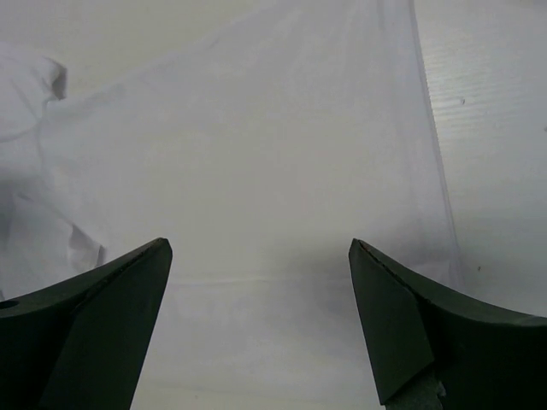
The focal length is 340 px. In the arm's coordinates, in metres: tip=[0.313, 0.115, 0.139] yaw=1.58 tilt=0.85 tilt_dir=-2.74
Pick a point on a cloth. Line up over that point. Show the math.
Cloth: pixel (276, 143)
Going straight down, the gripper lands at: (329, 214)
Gap right in the image: about -0.044 m
Gap up in the image: about 0.056 m
Image right, in the arm's axes = (cos(yaw), sin(yaw)) = (cos(1.58), sin(1.58)) = (-0.009, 1.000)
Image up, in the arm's axes = (-sin(yaw), cos(yaw)) = (-1.000, -0.009)
Move = gap right * image right + gap up * image up = -0.044 * (-0.009, 1.000) + 0.056 * (-1.000, -0.009) = (-0.056, -0.045) m
Goal = tip + move = (0.313, 0.115) + (-0.056, -0.045) = (0.257, 0.070) m
Distance to move = sqrt((-0.056)^2 + (-0.045)^2) = 0.072 m
Lined up already (within 0.02 m)? 0.072 >= 0.02, so no
